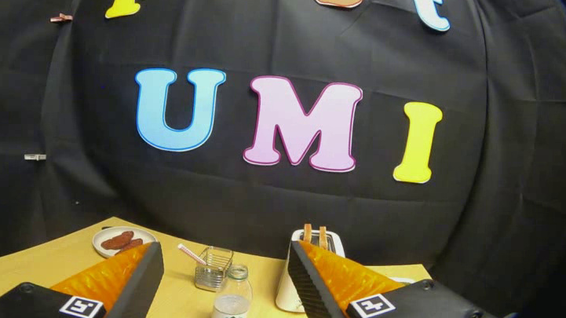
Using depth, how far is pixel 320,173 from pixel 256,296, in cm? I get 42.8 cm.
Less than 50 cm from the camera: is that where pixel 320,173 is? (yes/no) no
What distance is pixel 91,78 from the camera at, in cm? About 75.3 cm.
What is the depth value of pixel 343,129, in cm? 74.6 cm.
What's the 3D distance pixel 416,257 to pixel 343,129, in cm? Straight line: 61.6 cm.
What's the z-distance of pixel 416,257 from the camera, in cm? The camera is 79.7 cm from pixel 416,257.
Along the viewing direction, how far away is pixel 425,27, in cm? Roughly 72.7 cm.
